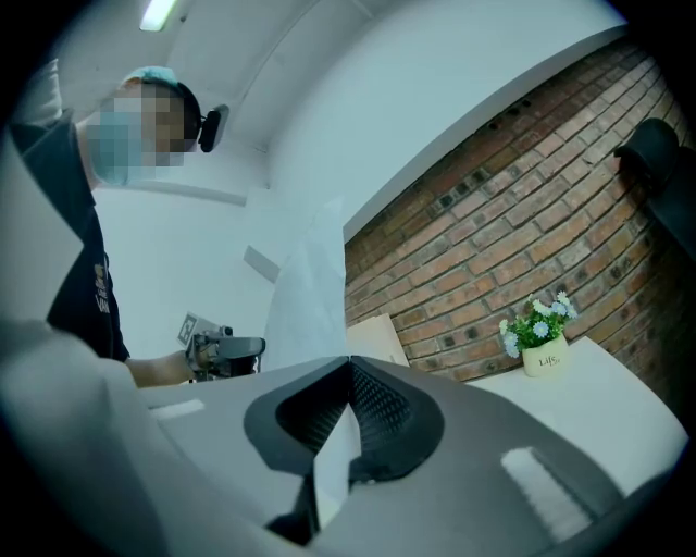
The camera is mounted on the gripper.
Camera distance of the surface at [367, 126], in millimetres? 492 millimetres
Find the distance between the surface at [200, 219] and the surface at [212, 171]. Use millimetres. 504 millimetres
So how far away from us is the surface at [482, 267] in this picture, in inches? 15.8 inches
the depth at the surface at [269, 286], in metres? 0.874 metres
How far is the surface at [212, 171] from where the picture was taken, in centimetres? 92.1 centimetres
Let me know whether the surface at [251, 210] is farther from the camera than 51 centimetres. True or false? True
